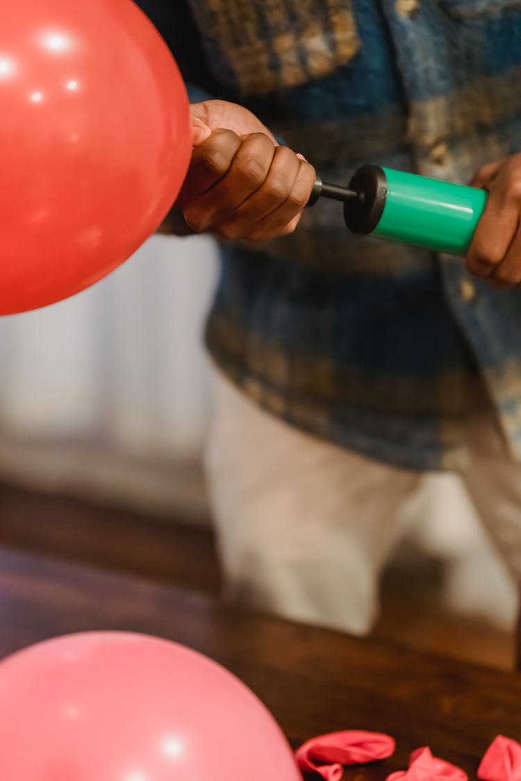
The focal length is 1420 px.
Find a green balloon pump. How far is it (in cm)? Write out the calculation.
Position in the image: (408, 208)
Opposite edges: (314, 189), (478, 221)
Size in the image = √((478 − 314)² + (221 − 189)²) = 167 px
Actual size ≈ 14.5 cm
Distance = focal length × actual size / size in the image = 1420 × 14.5 / 167 = 123.3 cm
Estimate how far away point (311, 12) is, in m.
1.44
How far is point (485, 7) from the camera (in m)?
1.40
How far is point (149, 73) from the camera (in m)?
1.04
